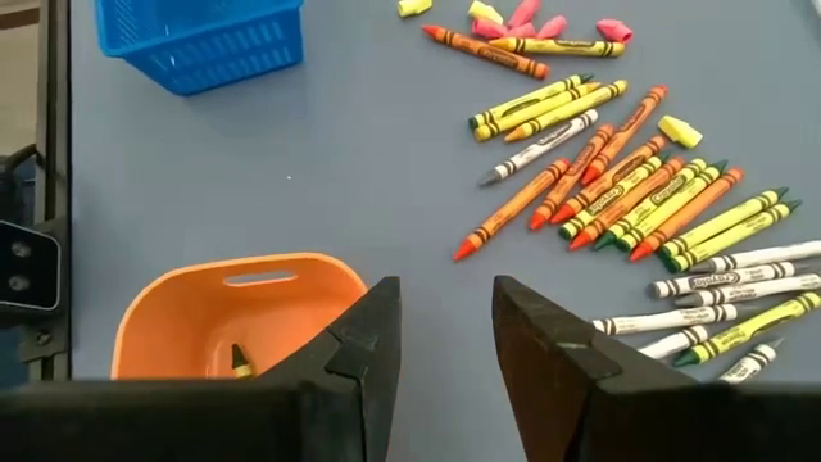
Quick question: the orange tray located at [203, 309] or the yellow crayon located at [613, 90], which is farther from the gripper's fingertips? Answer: yellow crayon
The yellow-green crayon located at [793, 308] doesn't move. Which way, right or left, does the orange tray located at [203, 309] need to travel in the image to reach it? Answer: right
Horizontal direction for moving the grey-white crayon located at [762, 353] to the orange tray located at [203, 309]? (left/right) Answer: left
